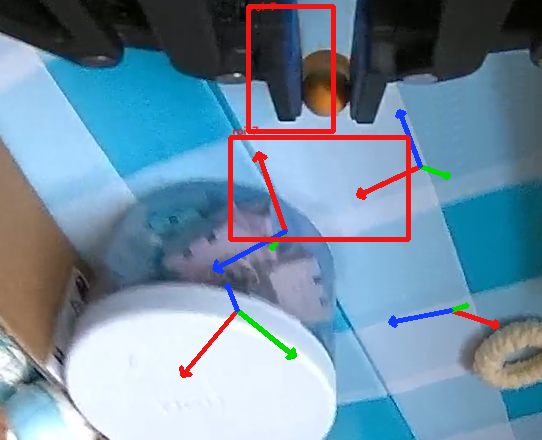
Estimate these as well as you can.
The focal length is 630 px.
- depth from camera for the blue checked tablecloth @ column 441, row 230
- About 0.25 m
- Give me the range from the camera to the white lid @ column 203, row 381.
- About 0.21 m
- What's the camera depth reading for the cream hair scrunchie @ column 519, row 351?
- About 0.29 m
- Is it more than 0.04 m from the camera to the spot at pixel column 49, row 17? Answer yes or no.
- Yes
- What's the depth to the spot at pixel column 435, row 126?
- About 0.22 m
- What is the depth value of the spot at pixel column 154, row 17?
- About 0.08 m
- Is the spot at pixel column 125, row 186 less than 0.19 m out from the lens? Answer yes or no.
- No
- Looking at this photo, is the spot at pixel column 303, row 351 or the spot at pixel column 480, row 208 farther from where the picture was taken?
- The spot at pixel column 480, row 208
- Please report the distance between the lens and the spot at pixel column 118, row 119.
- About 0.22 m
